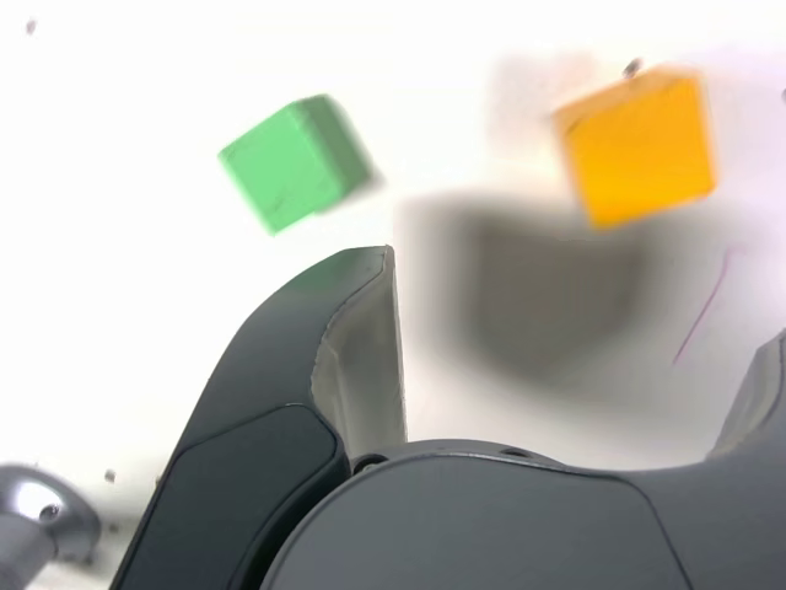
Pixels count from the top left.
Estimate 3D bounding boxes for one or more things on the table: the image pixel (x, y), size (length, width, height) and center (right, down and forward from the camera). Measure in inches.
1. orange cube: [635, 148]; [1.7, 1.7, 1.6]; [3.4, -2.2, 7.0] in
2. green cube: [303, 159]; [1.6, 1.5, 1.6]; [-1.5, -2.2, 8.0] in

